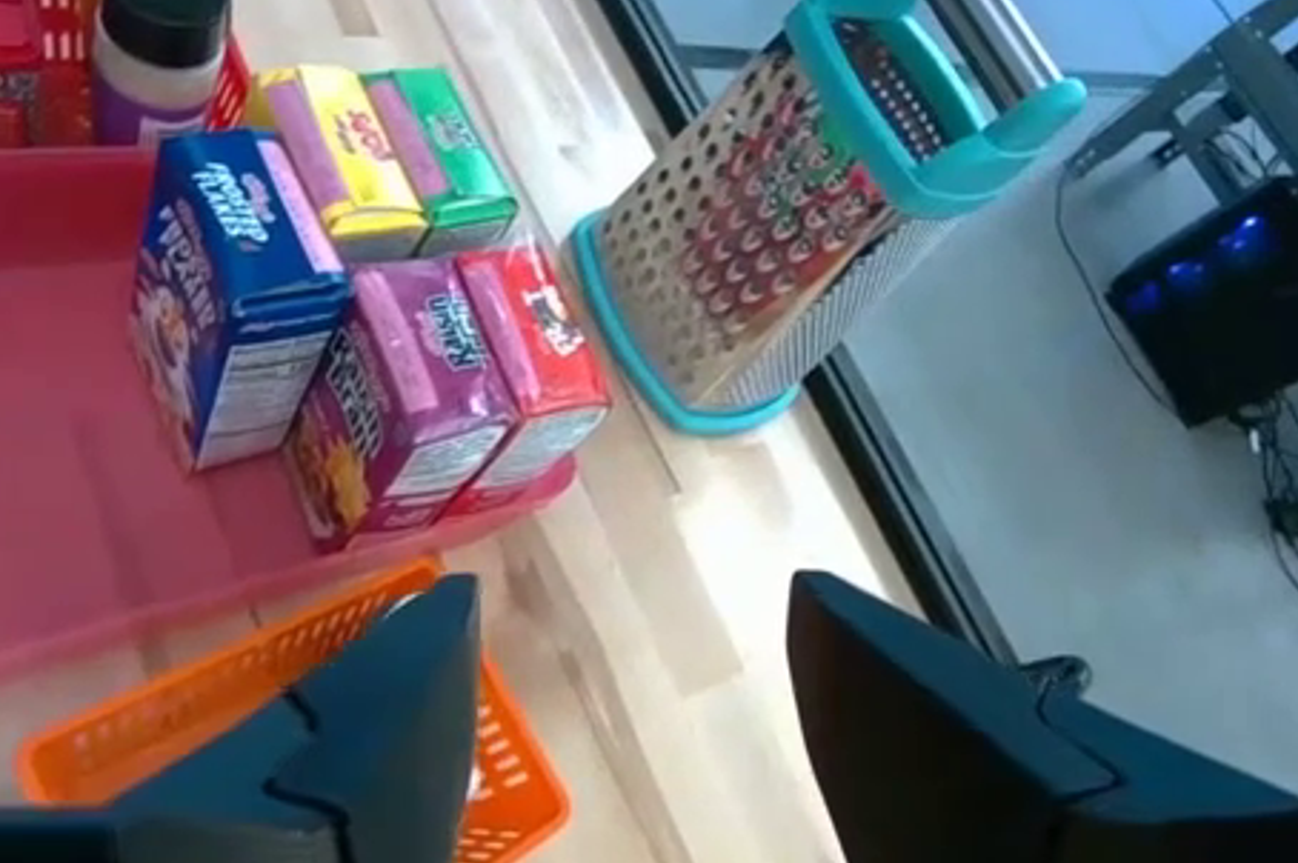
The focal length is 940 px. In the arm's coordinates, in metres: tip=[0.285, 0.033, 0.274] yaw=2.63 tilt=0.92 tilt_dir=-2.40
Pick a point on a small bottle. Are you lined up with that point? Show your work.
Small bottle: at (161, 21)
Where the gripper would land, going straight down: (299, 855)
Gap right in the image: about -0.106 m
Gap up in the image: about 0.271 m
Image right, in the arm's axes = (cos(yaw), sin(yaw)) = (cos(2.63), sin(2.63)) = (-0.872, 0.490)
Image up, in the arm's axes = (-sin(yaw), cos(yaw)) = (-0.490, -0.872)
Move = gap right * image right + gap up * image up = -0.106 * (-0.872, 0.490) + 0.271 * (-0.490, -0.872) = (-0.040, -0.288) m
Target = tip + move = (0.285, 0.033) + (-0.040, -0.288) = (0.245, -0.255) m
Length of the move = sqrt((-0.040)^2 + (-0.288)^2) = 0.291 m
Lined up (within 0.02 m)? 0.291 >= 0.02, so no
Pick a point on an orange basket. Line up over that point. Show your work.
Orange basket: at (104, 750)
Where the gripper would land, going straight down: (299, 855)
Gap right in the image: about -0.073 m
Gap up in the image: about 0.028 m
Image right, in the arm's axes = (cos(yaw), sin(yaw)) = (cos(2.63), sin(2.63)) = (-0.872, 0.490)
Image up, in the arm's axes = (-sin(yaw), cos(yaw)) = (-0.490, -0.872)
Move = gap right * image right + gap up * image up = -0.073 * (-0.872, 0.490) + 0.028 * (-0.490, -0.872) = (0.050, -0.060) m
Target = tip + move = (0.285, 0.033) + (0.050, -0.060) = (0.335, -0.027) m
Length of the move = sqrt(0.050^2 + (-0.060)^2) = 0.078 m
Lined up before moving (within 0.02 m)? 0.078 >= 0.02, so no
